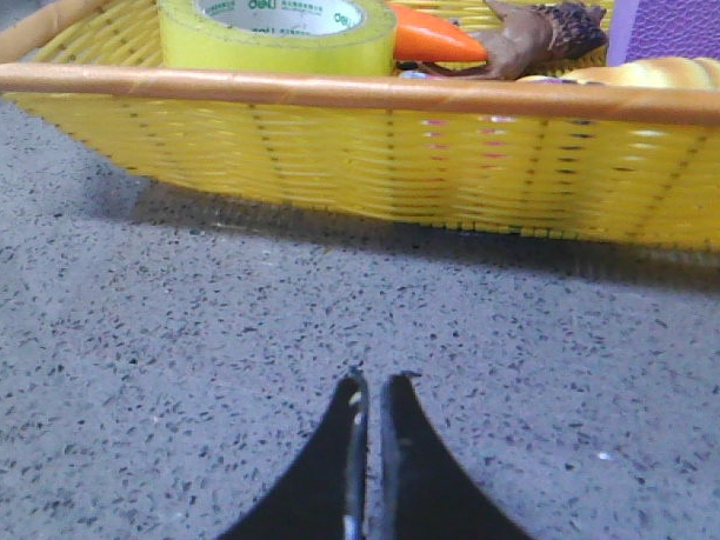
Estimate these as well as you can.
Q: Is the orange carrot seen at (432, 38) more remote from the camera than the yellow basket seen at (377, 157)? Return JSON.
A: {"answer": true}
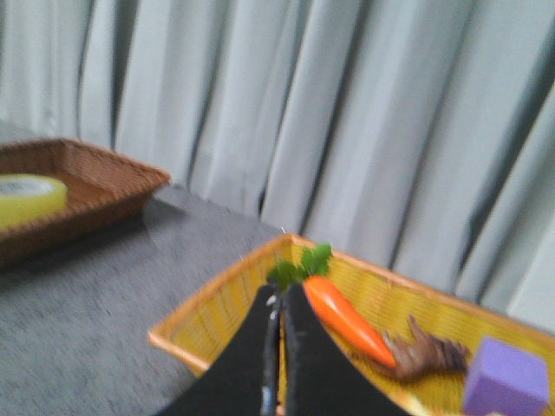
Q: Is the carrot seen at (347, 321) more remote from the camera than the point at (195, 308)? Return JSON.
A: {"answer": true}
